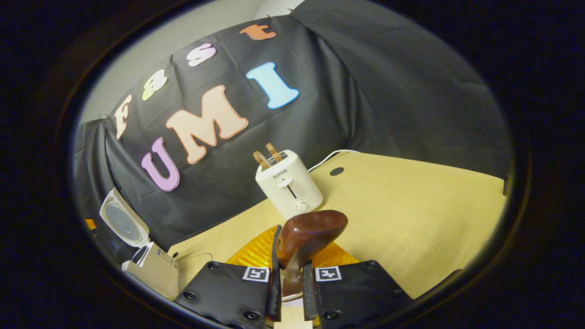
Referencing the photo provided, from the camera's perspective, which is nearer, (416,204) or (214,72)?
(416,204)

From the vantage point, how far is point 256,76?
1.991ft

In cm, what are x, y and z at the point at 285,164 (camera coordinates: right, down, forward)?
(-1.7, -0.7, 31.8)

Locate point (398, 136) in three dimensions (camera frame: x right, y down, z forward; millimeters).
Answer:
(597, -200, 666)

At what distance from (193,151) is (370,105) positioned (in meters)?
1.000

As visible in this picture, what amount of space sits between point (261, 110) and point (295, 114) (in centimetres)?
16.1

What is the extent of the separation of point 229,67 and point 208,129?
1.413 ft

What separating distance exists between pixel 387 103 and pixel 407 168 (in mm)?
537

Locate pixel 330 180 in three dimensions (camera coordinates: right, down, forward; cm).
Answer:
(12.2, 4.9, 47.8)

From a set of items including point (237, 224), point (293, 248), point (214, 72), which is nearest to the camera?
point (293, 248)

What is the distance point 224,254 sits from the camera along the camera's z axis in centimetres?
33.9

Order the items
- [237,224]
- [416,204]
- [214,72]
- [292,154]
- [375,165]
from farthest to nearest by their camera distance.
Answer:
[214,72]
[237,224]
[375,165]
[292,154]
[416,204]

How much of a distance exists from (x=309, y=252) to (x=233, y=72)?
885 mm

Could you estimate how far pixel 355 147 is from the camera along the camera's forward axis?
734 millimetres

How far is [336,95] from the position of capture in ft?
2.182

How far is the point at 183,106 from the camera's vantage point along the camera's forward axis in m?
0.535

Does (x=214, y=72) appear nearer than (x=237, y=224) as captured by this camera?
No

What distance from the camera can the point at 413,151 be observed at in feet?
2.018

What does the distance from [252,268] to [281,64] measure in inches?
35.32

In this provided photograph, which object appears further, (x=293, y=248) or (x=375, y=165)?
(x=375, y=165)

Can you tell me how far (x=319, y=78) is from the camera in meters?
0.630

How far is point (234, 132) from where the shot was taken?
0.623m

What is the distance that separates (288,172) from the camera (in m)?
0.316
